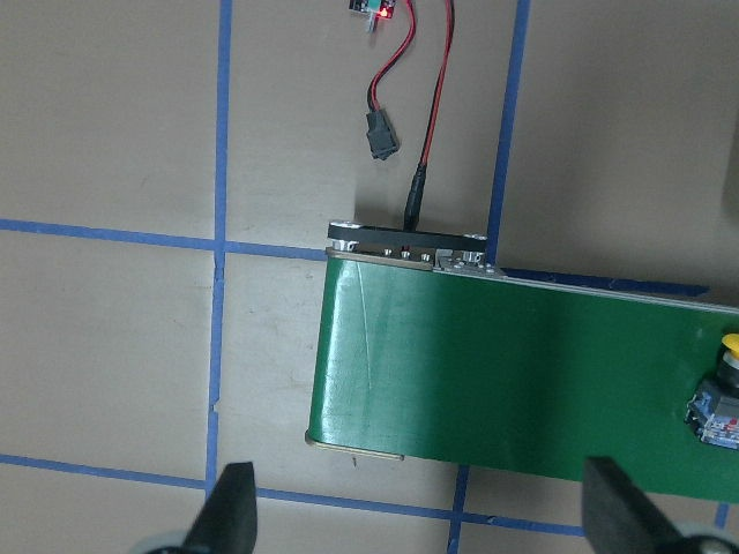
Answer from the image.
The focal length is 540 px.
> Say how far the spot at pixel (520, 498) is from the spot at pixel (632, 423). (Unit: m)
0.151m
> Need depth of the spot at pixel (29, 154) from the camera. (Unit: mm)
476mm
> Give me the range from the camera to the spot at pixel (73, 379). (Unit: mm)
514mm
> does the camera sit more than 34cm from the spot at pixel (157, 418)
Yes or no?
yes
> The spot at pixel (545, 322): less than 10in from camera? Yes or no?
no
